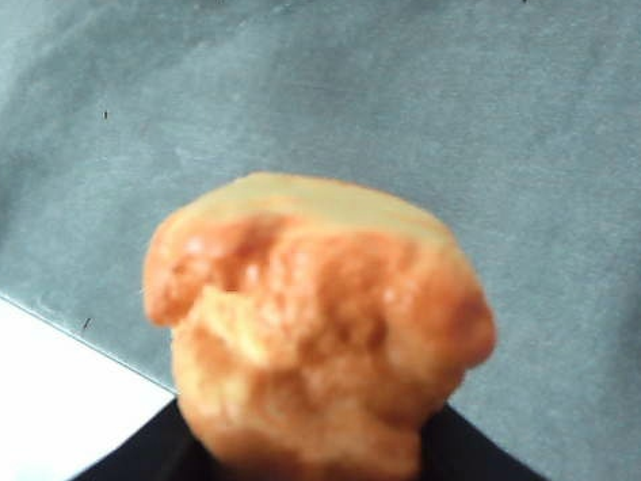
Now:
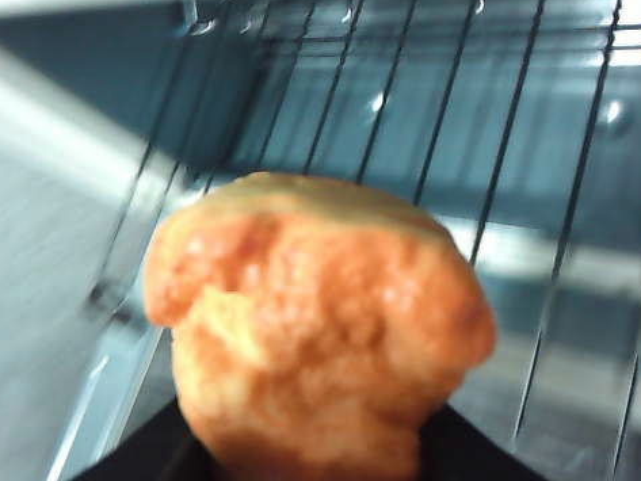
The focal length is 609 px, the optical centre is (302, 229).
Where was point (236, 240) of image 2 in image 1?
moved
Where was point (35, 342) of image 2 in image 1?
[47, 56]
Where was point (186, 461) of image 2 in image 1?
on the gripper
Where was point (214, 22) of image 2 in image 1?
out of view
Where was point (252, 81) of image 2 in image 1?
out of view
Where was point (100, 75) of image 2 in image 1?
out of view
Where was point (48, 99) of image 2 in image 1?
out of view
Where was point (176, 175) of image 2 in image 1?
out of view
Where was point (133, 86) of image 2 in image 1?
out of view
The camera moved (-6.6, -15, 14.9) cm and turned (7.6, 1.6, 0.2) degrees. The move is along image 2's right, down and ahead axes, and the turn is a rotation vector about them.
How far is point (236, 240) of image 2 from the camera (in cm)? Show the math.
Same point in image 1: it moved, so can't triangulate
Depth ≈ 8.2 cm
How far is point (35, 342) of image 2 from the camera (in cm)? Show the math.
Same point in image 1: (47, 56)
Lens distortion: small
Corrected for the turn = (47, 56) rotated by (-7.6, -1.6, -0.2) degrees = (34, 140)
Shift in y = 140 − 342 = -202 px
Pixels from centre = 140 − 229 = -89 px
Depth = (focal length × move down − pixels from centre × move ahead) / shift = (609 × (-15) − (-89) × 14.9) / (-202) = (-9135 − (-1326.1)) / (-202) = -7808.9 / (-202) = 38.7 cm
